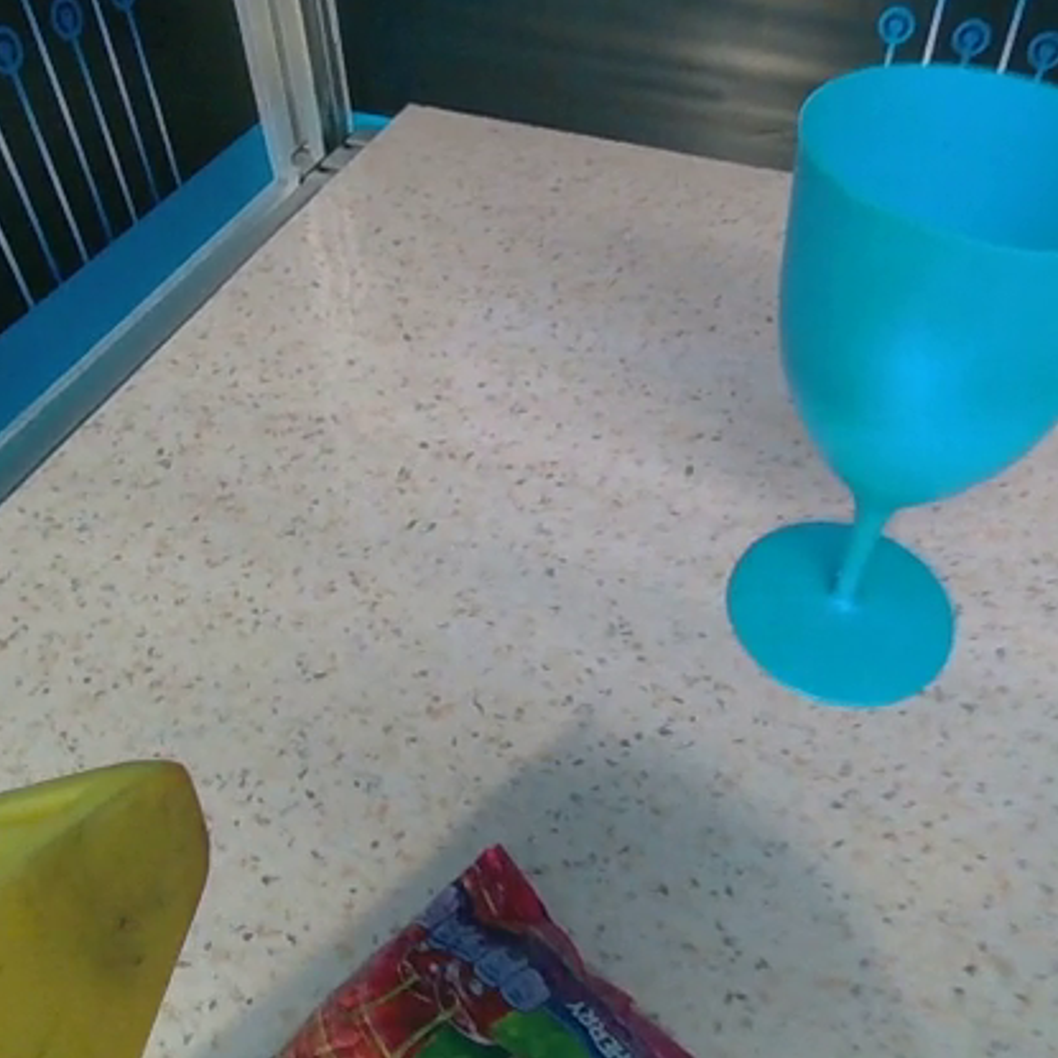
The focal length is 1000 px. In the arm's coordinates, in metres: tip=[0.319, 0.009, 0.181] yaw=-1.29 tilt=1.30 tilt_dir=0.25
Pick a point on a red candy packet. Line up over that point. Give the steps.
Red candy packet: pixel (478, 985)
Spot straight below the gripper: below the picture
Offset right in the picture ≈ -0.031 m
Offset up in the picture ≈ 0.034 m
Picture right, in the arm's axes = (cos(yaw), sin(yaw)) = (cos(-1.29), sin(-1.29)) = (0.277, -0.961)
Picture up, in the arm's axes = (-sin(yaw), cos(yaw)) = (0.961, 0.277)
Move = offset right × picture right + offset up × picture up = -0.031 × (0.277, -0.961) + 0.034 × (0.961, 0.277) = (0.024, 0.039) m
New position = tip + move = (0.319, 0.009) + (0.024, 0.039) = (0.343, 0.048) m
Length of the move = √(0.024² + 0.039²) = 0.046 m
Already lined up (within 0.02 m)? 0.046 ≥ 0.02, so no
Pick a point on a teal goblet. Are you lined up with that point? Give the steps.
Teal goblet: pixel (962, 284)
Spot straight below the gripper: below the picture
Offset right in the picture ≈ 0.052 m
Offset up in the picture ≈ 0.119 m
Picture right, in the arm's axes = (cos(yaw), sin(yaw)) = (cos(-1.29), sin(-1.29)) = (0.277, -0.961)
Picture up, in the arm's axes = (-sin(yaw), cos(yaw)) = (0.961, 0.277)
Move = offset right × picture right + offset up × picture up = 0.052 × (0.277, -0.961) + 0.119 × (0.961, 0.277) = (0.129, -0.017) m
New position = tip + move = (0.319, 0.009) + (0.129, -0.017) = (0.448, -0.008) m
Length of the move = √(0.129² + (-0.017)²) = 0.130 m
Lined up (within 0.02 m)? 0.130 ≥ 0.02, so no
